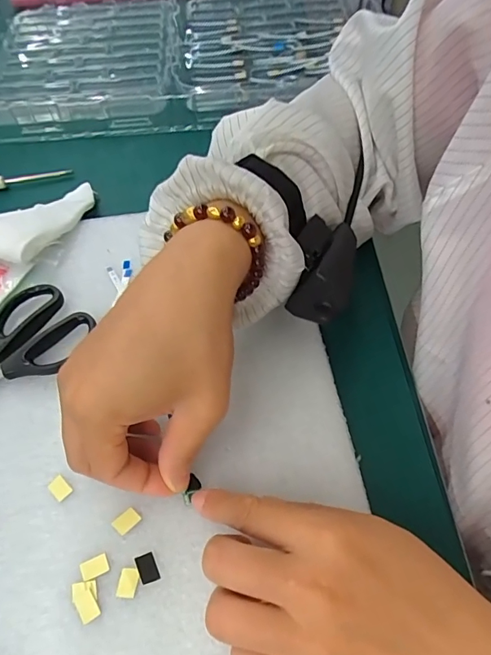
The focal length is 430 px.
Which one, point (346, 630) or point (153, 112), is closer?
point (346, 630)

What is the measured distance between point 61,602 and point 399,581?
169 mm

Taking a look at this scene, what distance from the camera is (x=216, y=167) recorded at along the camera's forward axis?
228 mm

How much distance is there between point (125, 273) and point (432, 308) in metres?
0.221

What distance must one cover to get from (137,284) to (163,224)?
0.063 metres

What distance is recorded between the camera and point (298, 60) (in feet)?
1.733

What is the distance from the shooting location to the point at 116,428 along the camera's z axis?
192mm

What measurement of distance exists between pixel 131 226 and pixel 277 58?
0.292 metres

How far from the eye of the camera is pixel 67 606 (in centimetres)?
20.2

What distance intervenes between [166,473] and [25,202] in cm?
33.9

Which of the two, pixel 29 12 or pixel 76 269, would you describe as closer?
pixel 76 269

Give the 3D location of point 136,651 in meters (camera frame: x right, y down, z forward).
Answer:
(-0.055, 0.163, 0.192)

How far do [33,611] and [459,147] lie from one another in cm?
32.1

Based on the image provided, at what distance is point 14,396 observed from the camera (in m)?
0.280

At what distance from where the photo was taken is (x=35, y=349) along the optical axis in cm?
29.8

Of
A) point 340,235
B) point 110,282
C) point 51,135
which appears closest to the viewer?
point 340,235

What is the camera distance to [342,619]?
0.154 metres

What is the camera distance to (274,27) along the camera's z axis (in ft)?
1.895

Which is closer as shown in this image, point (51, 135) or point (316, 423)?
point (316, 423)

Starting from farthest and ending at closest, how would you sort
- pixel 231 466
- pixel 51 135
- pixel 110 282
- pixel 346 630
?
pixel 51 135 → pixel 110 282 → pixel 231 466 → pixel 346 630

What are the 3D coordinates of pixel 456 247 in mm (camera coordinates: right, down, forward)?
(114, -40, 252)

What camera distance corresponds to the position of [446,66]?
0.860 feet

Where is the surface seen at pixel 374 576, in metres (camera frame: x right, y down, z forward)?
(0.052, 0.101, 0.164)
